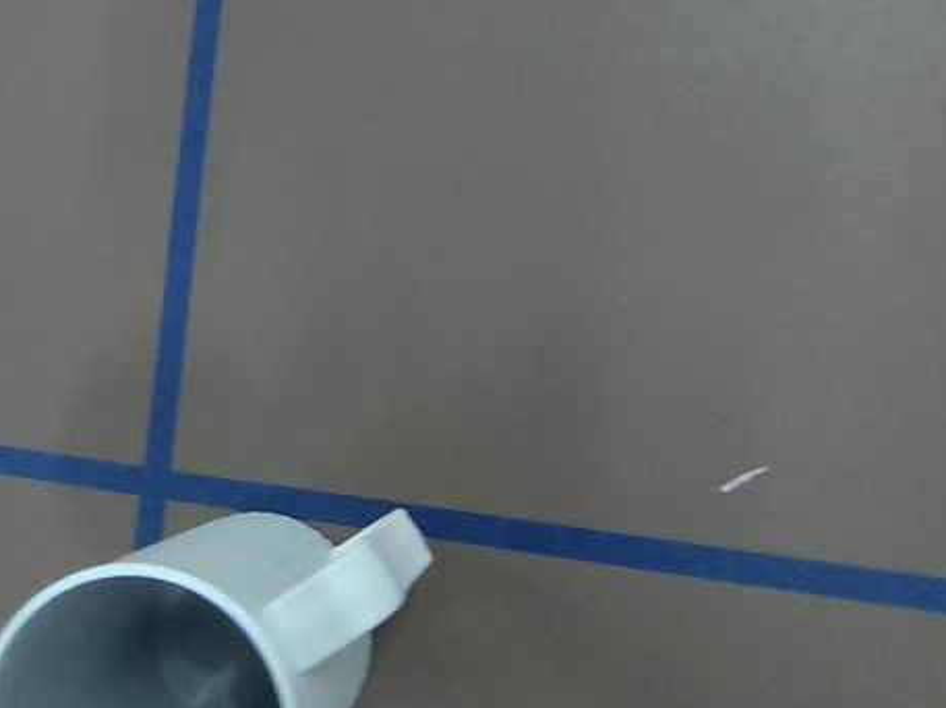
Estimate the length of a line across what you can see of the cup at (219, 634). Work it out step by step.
Actual span ≈ 8.9 cm
Endpoints: (1, 634), (369, 634)
Span in pixels = 369 - 1 = 368 px
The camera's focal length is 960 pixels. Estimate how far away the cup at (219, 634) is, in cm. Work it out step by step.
Depth = focal length * actual span / span in pixels = 960 * 8.9 / 368 = 23.2 cm
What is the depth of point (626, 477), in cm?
29.6
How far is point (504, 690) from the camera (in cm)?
29.7
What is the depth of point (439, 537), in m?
0.305
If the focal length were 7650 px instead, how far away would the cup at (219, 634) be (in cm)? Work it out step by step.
Depth = focal length * actual span / span in pixels = 7650 * 8.9 / 368 = 185.0 cm
